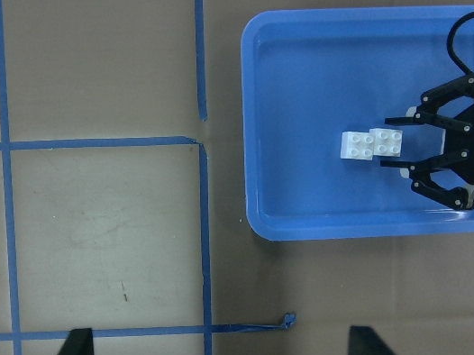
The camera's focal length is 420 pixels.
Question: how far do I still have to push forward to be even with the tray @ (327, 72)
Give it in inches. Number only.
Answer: 14.5

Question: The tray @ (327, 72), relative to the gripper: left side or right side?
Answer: right

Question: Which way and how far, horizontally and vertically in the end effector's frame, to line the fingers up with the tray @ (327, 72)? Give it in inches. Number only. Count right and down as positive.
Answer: [6.1, -6.0]

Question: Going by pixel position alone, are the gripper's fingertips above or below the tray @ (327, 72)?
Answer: below

